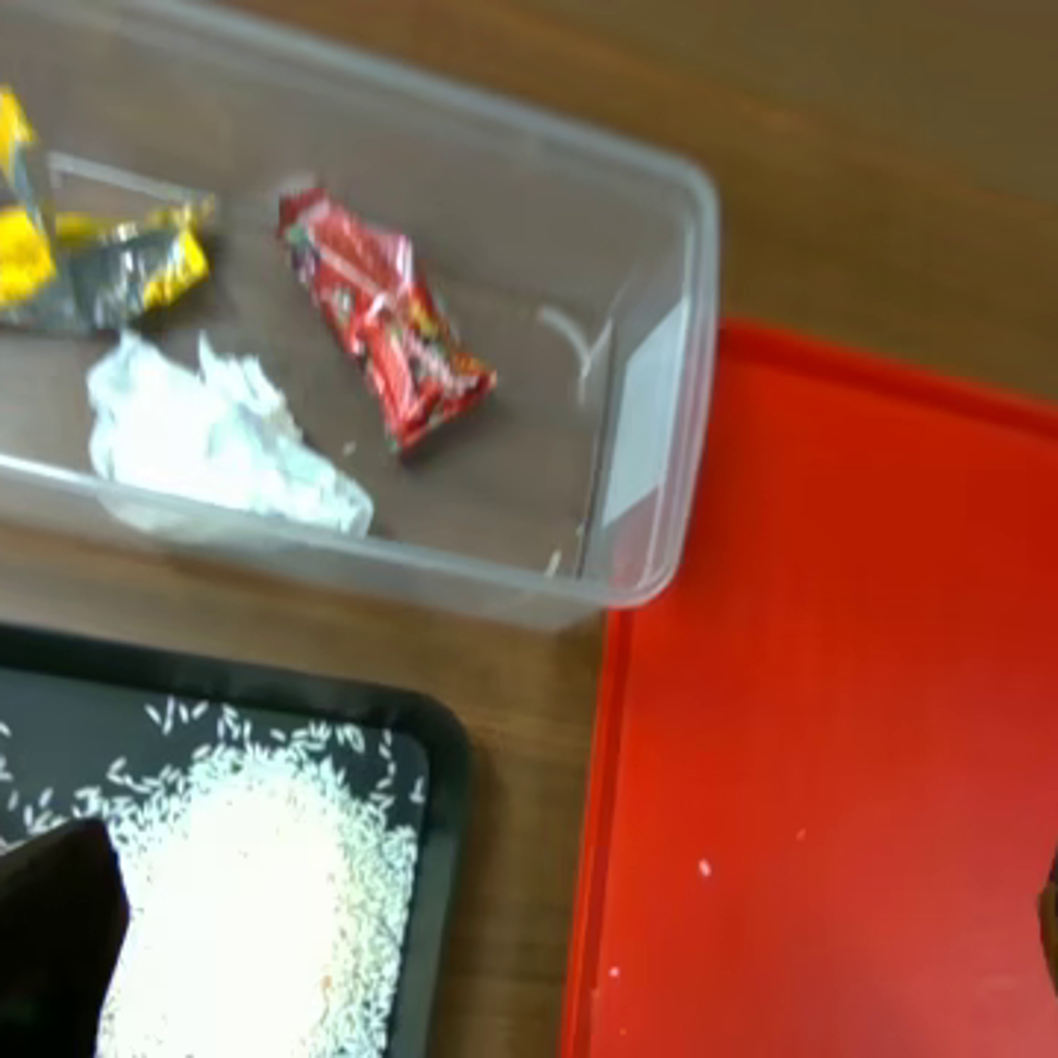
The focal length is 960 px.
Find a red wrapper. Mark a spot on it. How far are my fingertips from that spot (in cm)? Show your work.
Where the fingertips would meet: at (583, 868), depth ≈ 9.5 cm
Red wrapper: at (351, 260), depth ≈ 39.2 cm
Ahead = object depth − fingertip depth = 39.2 − 9.5 = 29.7 cm
Right of the fingertips ≈ -9.9 cm
Down from the fingertips ≈ -14.6 cm
Distance = √(ahead² + right² + down²) = √(29.7² + (-9.9)² + (-14.6)²) = 34.5 cm
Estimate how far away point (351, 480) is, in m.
0.36
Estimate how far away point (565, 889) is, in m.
0.37
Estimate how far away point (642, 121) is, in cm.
50.1
